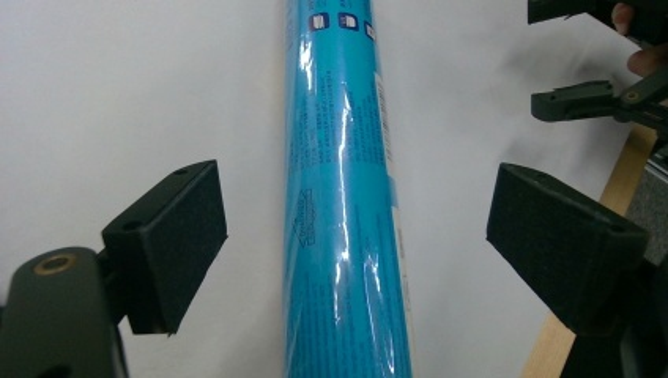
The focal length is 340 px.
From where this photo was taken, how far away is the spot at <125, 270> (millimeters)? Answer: I'd estimate 68 mm.
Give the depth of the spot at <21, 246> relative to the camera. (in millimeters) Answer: Estimated at 176 mm.
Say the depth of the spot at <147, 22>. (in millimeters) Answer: Looks like 239 mm.
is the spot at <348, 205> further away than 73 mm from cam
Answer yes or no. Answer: yes
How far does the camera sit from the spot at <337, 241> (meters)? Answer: Depth: 0.146 m.
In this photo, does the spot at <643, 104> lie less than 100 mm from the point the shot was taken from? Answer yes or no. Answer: no
